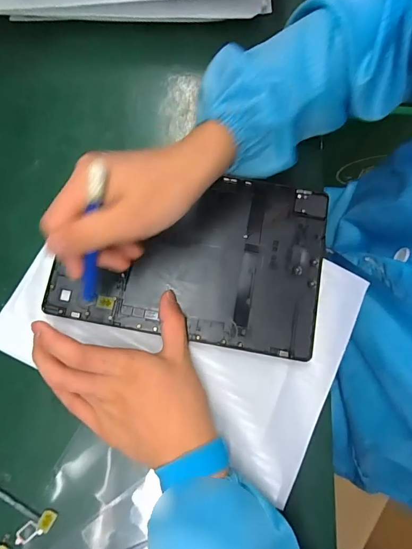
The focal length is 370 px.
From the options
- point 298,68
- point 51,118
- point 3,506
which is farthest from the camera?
point 51,118

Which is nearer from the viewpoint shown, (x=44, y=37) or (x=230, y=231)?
(x=230, y=231)

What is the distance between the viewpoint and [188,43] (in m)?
0.39

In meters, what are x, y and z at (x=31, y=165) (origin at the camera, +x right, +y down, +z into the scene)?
(-0.168, -0.106, 0.351)

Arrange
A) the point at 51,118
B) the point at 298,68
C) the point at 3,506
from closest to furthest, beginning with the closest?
the point at 298,68
the point at 3,506
the point at 51,118

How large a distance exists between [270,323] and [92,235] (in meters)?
0.18

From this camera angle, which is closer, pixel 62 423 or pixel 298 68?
pixel 298 68

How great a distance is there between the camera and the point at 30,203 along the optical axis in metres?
0.34

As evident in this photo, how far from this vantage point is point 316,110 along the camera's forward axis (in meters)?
0.29

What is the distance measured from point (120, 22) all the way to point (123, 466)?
42.3 cm

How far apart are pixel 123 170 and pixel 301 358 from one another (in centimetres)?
21.3

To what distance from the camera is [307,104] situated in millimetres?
273

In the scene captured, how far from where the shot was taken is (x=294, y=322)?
0.33m

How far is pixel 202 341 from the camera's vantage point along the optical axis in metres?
0.33

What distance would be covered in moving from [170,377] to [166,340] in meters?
0.03

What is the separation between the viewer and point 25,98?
36.3 cm

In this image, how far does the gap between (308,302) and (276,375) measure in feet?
0.23

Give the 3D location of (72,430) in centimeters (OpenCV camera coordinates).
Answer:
(-11.3, 13.1, 32.4)

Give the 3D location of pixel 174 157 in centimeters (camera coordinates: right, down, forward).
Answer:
(-2.1, -7.9, 24.8)

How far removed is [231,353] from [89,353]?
0.12 m

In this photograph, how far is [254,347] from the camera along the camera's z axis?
32.8 cm

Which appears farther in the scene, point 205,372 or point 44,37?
point 44,37

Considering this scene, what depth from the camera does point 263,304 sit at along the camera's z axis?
33.4cm
